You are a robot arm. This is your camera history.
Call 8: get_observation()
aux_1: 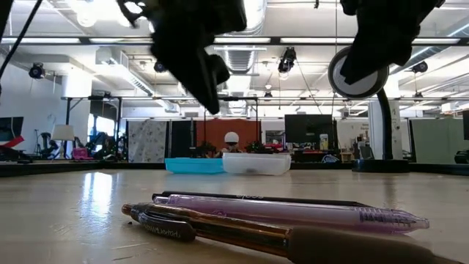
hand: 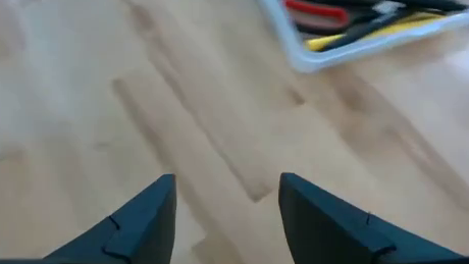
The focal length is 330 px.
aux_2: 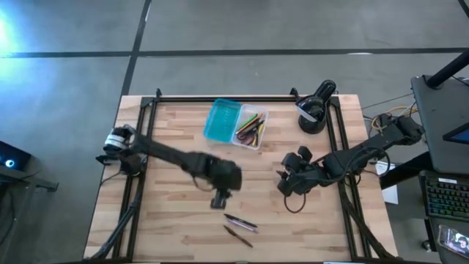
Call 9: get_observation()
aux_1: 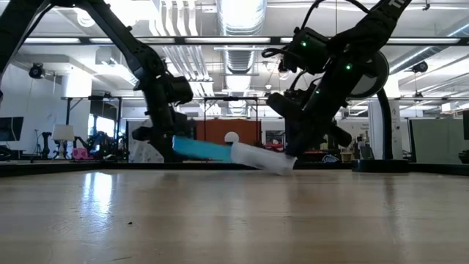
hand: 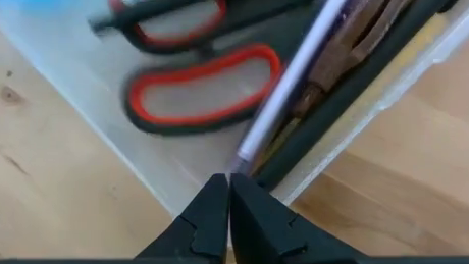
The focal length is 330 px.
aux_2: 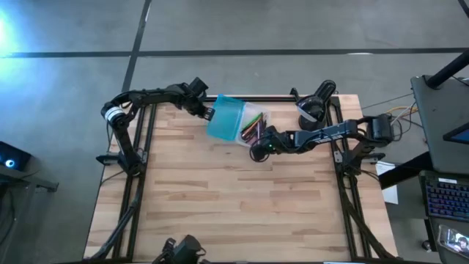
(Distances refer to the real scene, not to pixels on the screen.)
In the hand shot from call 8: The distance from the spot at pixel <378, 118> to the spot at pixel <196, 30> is 0.180 m.
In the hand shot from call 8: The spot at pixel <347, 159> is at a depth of 0.272 m.
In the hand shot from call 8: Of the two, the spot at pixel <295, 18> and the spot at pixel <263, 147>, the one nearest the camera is the spot at pixel <263, 147>.
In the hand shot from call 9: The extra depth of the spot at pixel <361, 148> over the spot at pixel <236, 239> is 0.047 m.
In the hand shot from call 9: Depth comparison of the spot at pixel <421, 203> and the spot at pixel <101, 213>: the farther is the spot at pixel <101, 213>.
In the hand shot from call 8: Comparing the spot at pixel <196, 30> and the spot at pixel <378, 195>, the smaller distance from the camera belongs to the spot at pixel <378, 195>.
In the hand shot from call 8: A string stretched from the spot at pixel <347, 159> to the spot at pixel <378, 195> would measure 0.035 m.
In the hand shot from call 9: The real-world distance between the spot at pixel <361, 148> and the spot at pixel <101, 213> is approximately 0.120 m.
